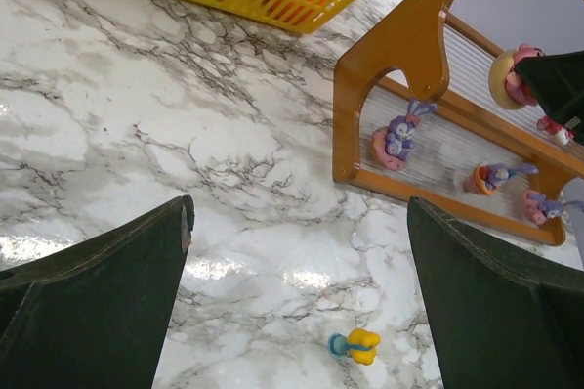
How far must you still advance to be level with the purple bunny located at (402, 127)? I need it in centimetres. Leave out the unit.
25.8
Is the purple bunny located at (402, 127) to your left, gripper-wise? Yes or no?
no
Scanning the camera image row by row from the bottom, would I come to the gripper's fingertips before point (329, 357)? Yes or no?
no
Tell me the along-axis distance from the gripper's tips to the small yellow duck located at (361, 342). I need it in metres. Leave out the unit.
0.015
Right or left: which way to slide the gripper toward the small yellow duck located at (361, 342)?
right
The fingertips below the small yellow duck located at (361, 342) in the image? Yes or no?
no
